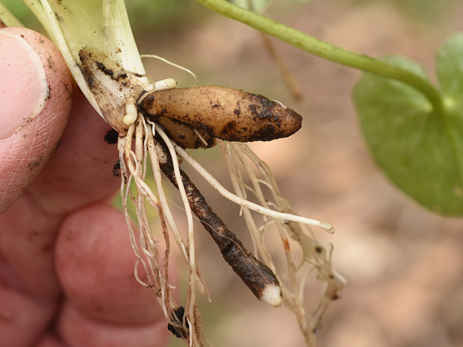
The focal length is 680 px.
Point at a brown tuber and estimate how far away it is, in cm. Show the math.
Pixel: (224, 112)
Endpoints: (143, 99), (300, 125)
Span in pixels = √((300 - 143)² + (125 - 99)²) = 159 px
Actual span ≈ 2.1 cm
Distance from the camera = focal length × actual span / span in pixels = 680 × 2.1 / 159 = 9.0 cm
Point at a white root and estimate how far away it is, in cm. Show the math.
Pixel: (246, 202)
Endpoints: (172, 143), (332, 233)
Span in pixels = √((332 - 172)² + (233 - 143)²) = 184 px
Actual span ≈ 2.6 cm
Distance from the camera = focal length × actual span / span in pixels = 680 × 2.6 / 184 = 9.6 cm
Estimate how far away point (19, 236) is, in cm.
11.9
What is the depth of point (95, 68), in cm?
9.6
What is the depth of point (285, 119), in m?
0.09
